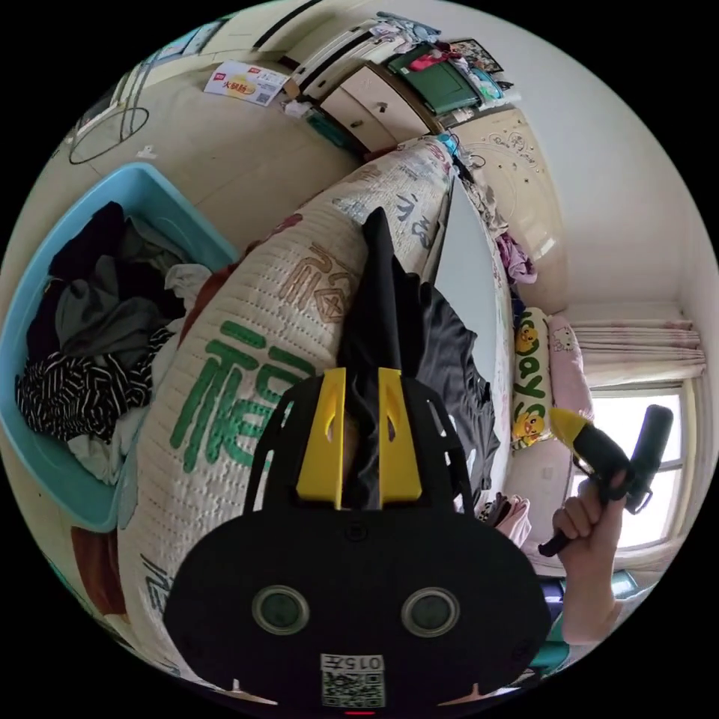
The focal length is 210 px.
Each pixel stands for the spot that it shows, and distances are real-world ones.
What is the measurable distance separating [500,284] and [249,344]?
1.41 metres

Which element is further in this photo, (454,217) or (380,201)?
(454,217)

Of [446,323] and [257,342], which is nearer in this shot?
[257,342]

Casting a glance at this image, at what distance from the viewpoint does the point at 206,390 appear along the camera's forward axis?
12.6cm

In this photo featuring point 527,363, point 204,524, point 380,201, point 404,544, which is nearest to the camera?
point 404,544

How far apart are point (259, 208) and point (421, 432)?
0.87 metres

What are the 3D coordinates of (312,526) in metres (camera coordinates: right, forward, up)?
(-0.013, 0.046, -0.043)

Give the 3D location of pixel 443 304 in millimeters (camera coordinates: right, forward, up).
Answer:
(131, 311, 98)

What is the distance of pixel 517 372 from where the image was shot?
1.21m

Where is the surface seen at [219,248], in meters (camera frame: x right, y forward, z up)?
(-0.247, 0.282, 0.205)

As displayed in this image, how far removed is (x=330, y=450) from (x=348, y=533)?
0.03m

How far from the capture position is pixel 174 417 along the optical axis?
11.2cm

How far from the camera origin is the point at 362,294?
21.1 centimetres

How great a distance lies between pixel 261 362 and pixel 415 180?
55.6 cm

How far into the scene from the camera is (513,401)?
117.8cm

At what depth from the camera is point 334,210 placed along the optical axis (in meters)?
0.23

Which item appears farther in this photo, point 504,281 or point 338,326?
point 504,281

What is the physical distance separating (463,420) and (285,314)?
1.129 feet

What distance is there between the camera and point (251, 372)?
0.14 metres

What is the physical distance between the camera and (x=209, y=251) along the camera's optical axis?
0.963 ft

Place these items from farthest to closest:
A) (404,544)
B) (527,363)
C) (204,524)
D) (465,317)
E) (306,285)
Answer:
(527,363), (465,317), (306,285), (204,524), (404,544)

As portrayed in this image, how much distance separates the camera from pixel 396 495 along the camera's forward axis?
6.1cm

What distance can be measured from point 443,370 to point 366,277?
0.18 m
